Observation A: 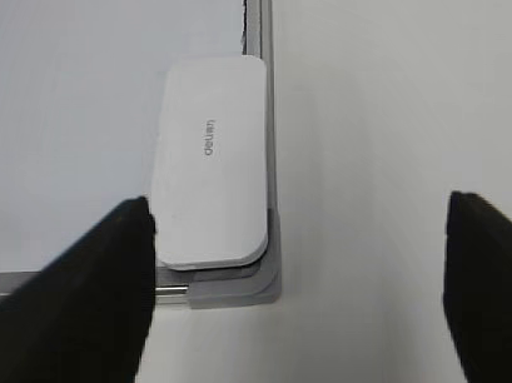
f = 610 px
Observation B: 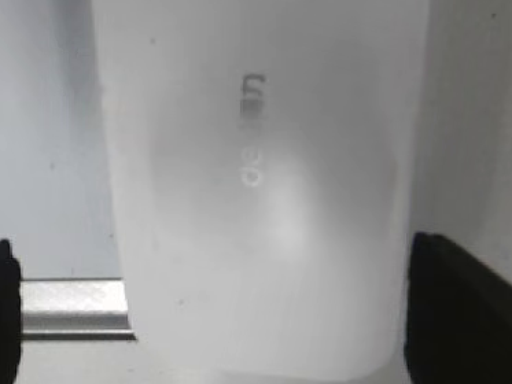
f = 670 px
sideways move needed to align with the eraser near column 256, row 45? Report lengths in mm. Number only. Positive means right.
10
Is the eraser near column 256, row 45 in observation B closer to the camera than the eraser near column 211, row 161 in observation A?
Yes.
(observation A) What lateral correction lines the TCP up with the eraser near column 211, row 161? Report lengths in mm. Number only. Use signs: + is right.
-44
